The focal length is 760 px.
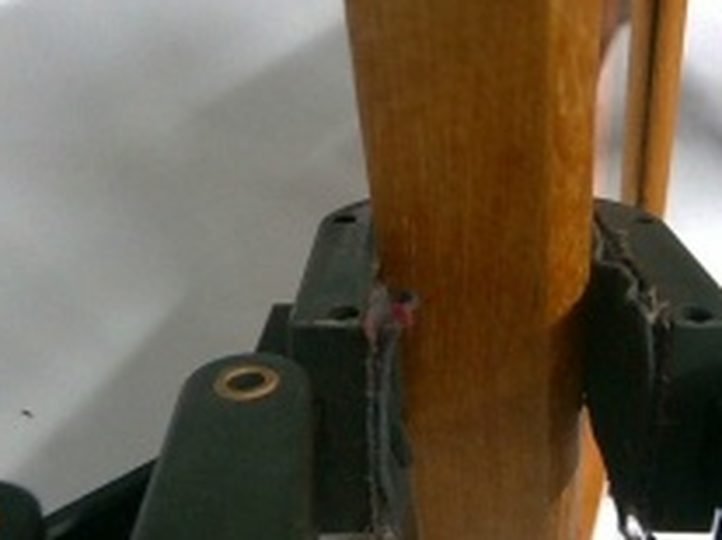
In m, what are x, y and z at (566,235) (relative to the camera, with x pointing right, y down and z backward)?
(0.022, -0.004, -0.079)

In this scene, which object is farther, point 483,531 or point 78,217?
point 78,217

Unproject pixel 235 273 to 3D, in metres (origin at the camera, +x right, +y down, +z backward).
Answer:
(-0.025, 0.001, -0.158)

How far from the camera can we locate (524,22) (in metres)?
0.07

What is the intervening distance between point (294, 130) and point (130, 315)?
0.07 m

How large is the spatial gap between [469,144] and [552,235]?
0.01 meters

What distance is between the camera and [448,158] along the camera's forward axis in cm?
7.6

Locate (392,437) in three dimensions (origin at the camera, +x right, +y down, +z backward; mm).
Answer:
(3, 18, -82)

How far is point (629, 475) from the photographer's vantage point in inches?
3.10

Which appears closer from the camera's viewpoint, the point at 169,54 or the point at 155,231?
the point at 155,231

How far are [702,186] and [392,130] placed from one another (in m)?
0.22

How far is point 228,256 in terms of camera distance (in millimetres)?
160

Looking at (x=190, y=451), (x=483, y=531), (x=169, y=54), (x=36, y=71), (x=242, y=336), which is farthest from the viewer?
(x=169, y=54)

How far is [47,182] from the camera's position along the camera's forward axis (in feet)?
0.50

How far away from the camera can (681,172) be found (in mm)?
260

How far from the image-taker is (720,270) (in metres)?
0.23

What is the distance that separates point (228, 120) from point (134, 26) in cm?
3.6

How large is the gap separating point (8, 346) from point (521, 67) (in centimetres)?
10.0

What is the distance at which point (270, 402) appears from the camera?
0.07m

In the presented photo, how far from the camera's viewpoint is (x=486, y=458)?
91 millimetres

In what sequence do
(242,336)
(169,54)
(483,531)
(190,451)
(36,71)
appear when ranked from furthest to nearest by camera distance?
(169,54)
(36,71)
(242,336)
(483,531)
(190,451)

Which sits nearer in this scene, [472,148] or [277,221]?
[472,148]
